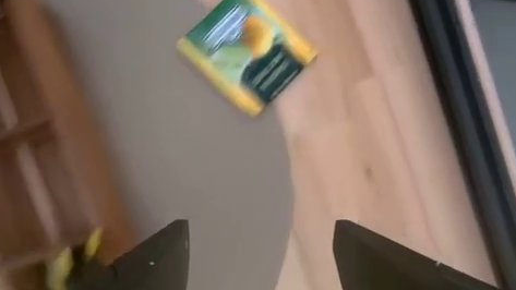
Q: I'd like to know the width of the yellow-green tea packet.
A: approx. 7.4 cm
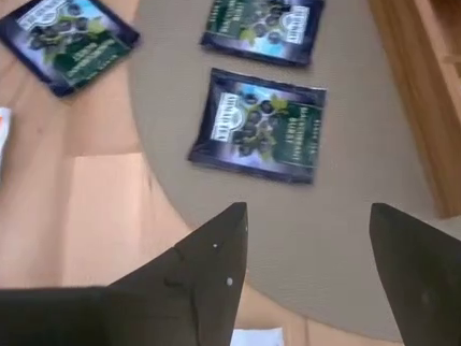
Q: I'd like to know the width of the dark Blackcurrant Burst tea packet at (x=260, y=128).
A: approx. 7.4 cm
